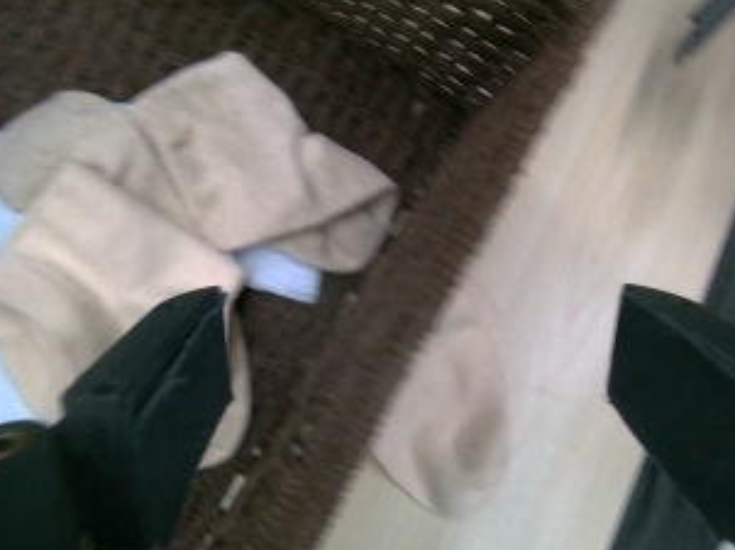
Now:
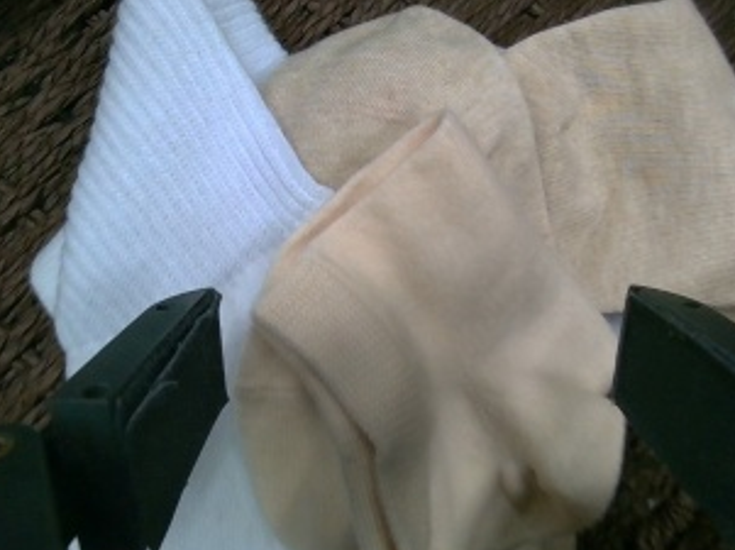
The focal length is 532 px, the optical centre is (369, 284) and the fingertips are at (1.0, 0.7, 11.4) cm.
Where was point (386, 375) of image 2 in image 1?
[67, 311]
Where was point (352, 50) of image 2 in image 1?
[25, 128]
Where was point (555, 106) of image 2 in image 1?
[165, 135]
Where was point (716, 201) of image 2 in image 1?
[274, 171]
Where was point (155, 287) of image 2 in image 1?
out of view
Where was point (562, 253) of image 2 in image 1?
[196, 220]
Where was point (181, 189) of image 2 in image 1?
out of view
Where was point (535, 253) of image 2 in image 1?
[151, 226]
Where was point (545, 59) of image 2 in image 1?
[156, 107]
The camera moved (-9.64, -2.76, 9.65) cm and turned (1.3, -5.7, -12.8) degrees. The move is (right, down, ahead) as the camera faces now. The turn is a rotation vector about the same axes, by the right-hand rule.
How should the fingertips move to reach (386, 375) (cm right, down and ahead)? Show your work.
Same point in image 1: (67, 311)
Lens distortion: small
Without the rotation = (67, 311) rotated by (-1.3, 5.7, 12.8) degrees = (133, 263)
Parallax in x = 133 - 386 = -253 px
Pixels from centre = 133 - 369 = -236 px
Depth = (focal length * move right - pixels from centre * move ahead) / parallax = (532 * (-9.64) - (-236) * 9.65) / (-253) = (-5128.48 - (-2277.4)) / (-253) = -2851.08 / (-253) = 11.3 cm
Right of the camera = (x - centre x) * depth / focal length = (386 - 369) * 11.3 / 532 = 0.4 cm
Down from the camera = (y - centre y) * depth / focal length = (375 - 284) * 11.3 / 532 = 1.9 cm
Offset = (right, down, depth) - fingertips = (0.4, 1.9, 11.3) - (1.0, 0.7, 11.4) = (-0.6, 1.2, -0.1) cm
Would closing now pinch that exact spot? maybe
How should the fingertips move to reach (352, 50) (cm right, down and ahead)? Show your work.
Same point in image 1: (25, 128)
Lens distortion: small
Without the rotation = (25, 128) rotated by (-1.3, 5.7, 12.8) degrees = (136, 87)
Parallax in x = 136 - 352 = -216 px
Pixels from centre = 136 - 369 = -233 px
Depth = (focal length * move right - pixels from centre * move ahead) / parallax = (532 * (-9.64) - (-233) * 9.65) / (-216) = (-5128.48 - (-2248.45)) / (-216) = -2880.03 / (-216) = 13.3 cm
Right of the camera = (x - centre x) * depth / focal length = (352 - 369) * 13.3 / 532 = -0.4 cm
Down from the camera = (y - centre y) * depth / focal length = (50 - 284) * 13.3 / 532 = -5.9 cm
Offset = (right, down, depth) - fingertips = (-0.4, -5.9, 13.3) - (1.0, 0.7, 11.4) = (-1.4, -6.6, 1.9) cm
Would closing now pinch that exact spot? no
